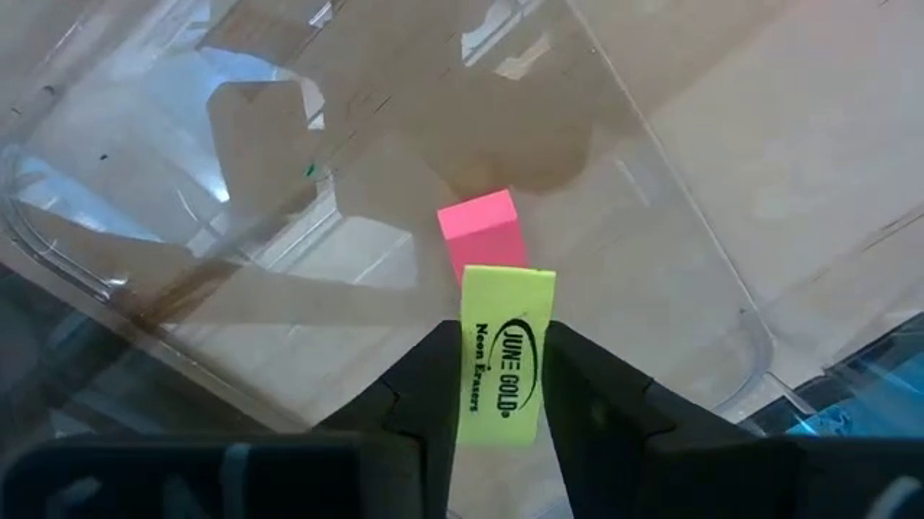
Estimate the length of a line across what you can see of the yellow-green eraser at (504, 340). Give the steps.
True size ≈ 3.9 cm
Opposite edges: (498, 444), (509, 268)
Apparent size = √((509 − 498)² + (444 − 268)²) = 176 px
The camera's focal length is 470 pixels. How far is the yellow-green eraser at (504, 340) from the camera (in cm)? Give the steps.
Distance = focal length × true size ÷ apparent size = 470 × 3.9 ÷ 176 = 10.4 cm
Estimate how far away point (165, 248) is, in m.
0.133
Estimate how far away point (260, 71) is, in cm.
11.5
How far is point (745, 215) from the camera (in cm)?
15.3
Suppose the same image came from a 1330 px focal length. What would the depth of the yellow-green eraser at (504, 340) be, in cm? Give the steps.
Distance = focal length × true size ÷ apparent size = 1330 × 3.9 ÷ 176 = 29.5 cm
